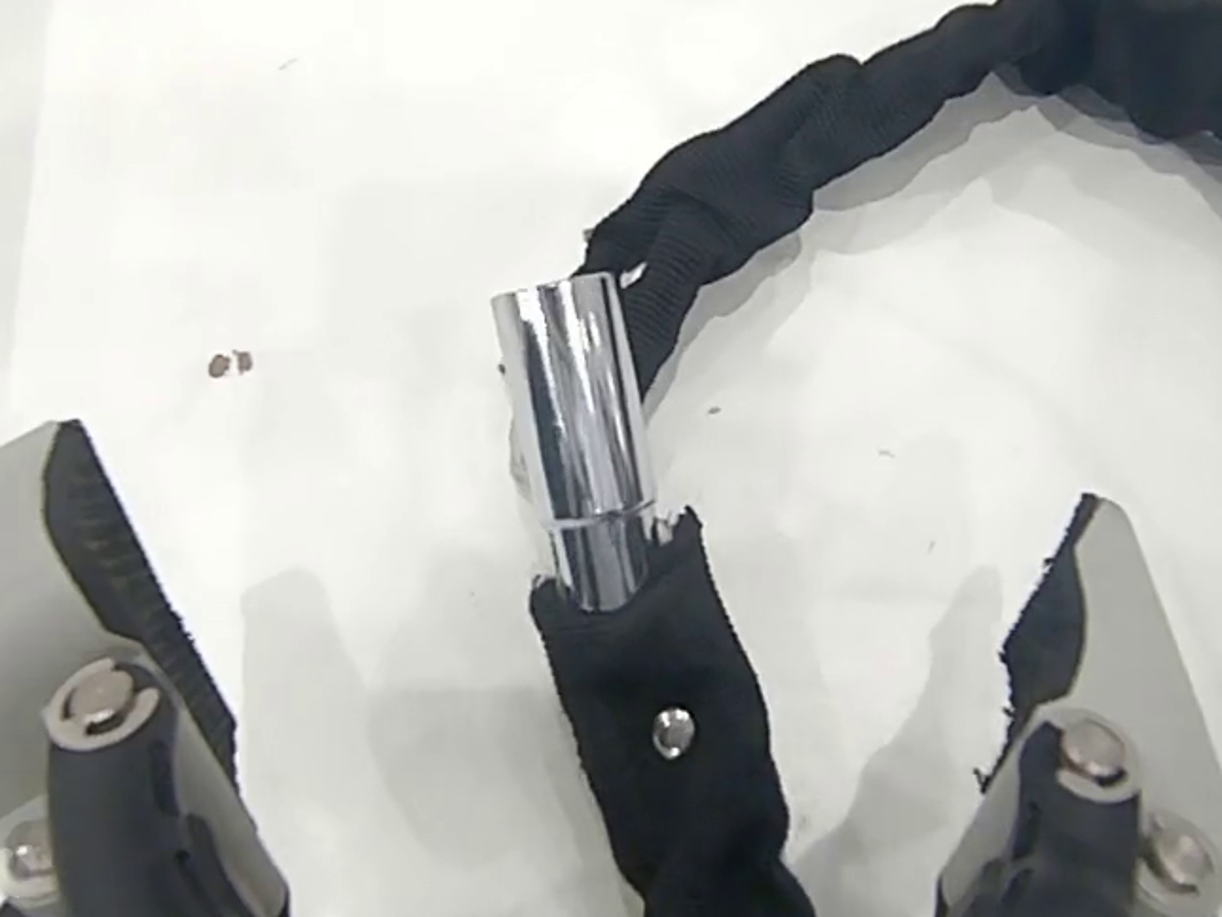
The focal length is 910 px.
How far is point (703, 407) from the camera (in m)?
0.17
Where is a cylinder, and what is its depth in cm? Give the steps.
Pixel: (568, 374)
Opposite edges: (554, 283), (609, 609)
Size in pixels = sqrt((609 - 554)^2 + (609 - 283)^2) = 331 px
True size ≈ 4.7 cm
Depth = focal length * true size / size in pixels = 910 * 4.7 / 331 = 12.9 cm
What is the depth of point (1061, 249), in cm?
16.7
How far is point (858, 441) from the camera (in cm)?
15.9
